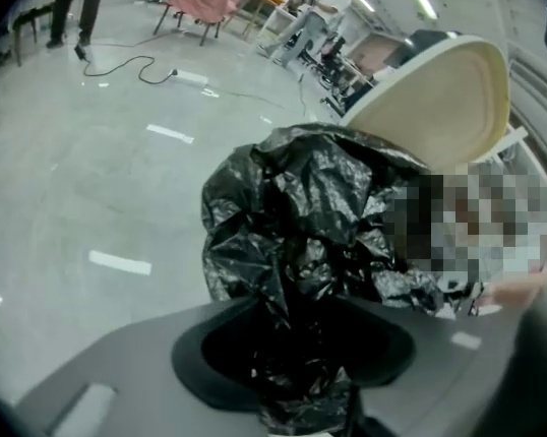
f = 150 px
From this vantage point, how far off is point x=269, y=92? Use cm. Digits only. 106.2
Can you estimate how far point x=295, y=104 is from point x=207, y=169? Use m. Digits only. 1.179
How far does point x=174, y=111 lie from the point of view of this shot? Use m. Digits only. 0.554
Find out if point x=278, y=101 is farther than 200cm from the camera no
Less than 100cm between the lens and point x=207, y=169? yes
